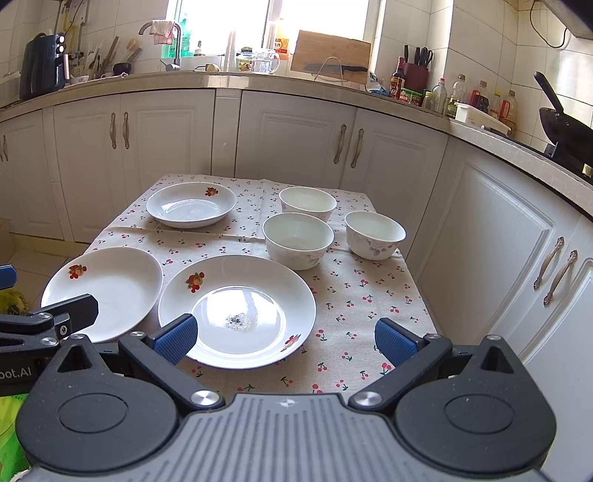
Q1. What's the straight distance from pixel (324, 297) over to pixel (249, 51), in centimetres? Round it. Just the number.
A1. 119

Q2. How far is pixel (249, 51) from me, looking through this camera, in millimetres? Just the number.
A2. 1003

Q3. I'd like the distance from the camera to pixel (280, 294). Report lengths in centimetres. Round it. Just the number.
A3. 35

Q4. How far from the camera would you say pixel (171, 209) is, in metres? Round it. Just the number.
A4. 0.53

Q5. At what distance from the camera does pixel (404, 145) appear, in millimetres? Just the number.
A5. 865

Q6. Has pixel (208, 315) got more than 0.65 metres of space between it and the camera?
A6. No

